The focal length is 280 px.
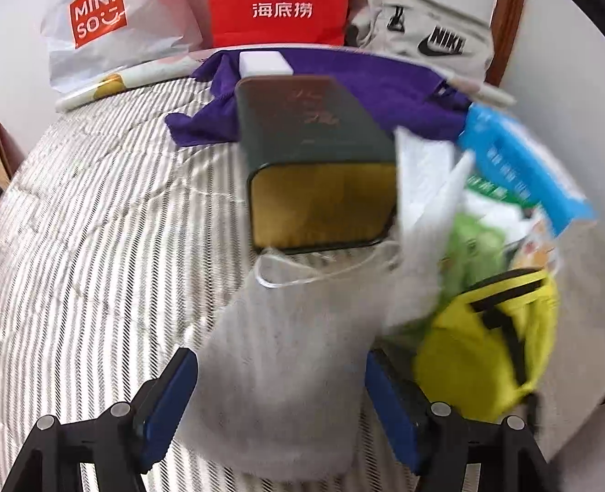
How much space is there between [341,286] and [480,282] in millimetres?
72

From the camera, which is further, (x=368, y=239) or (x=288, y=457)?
(x=368, y=239)

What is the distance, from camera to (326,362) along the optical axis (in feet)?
0.40

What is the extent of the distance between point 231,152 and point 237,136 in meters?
0.01

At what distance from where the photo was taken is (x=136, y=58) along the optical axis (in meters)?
0.29

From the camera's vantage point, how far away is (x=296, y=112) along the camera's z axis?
0.14 m

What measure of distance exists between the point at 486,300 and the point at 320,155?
0.09 metres

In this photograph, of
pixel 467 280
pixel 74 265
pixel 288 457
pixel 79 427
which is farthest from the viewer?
pixel 74 265

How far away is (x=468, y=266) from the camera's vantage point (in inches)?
4.77

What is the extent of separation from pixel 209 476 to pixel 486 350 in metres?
0.13

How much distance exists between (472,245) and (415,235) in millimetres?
45

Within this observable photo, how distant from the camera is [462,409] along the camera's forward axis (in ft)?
0.29

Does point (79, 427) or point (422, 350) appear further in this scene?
point (422, 350)

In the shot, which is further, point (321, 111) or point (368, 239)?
point (368, 239)

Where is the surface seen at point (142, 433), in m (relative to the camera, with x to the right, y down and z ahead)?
(-0.043, 0.050, 0.055)

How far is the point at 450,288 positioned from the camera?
0.12m

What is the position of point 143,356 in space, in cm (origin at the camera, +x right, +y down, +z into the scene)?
(-7.9, 5.3, 11.6)

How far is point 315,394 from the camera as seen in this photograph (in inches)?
4.48

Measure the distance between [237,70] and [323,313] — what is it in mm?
288

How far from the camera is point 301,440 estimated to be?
0.10 meters

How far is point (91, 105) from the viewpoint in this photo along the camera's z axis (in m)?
0.30

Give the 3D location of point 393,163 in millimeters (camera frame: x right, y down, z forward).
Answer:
(42, -39, 122)

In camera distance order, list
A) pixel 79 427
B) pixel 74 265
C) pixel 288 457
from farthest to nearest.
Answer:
pixel 74 265, pixel 288 457, pixel 79 427
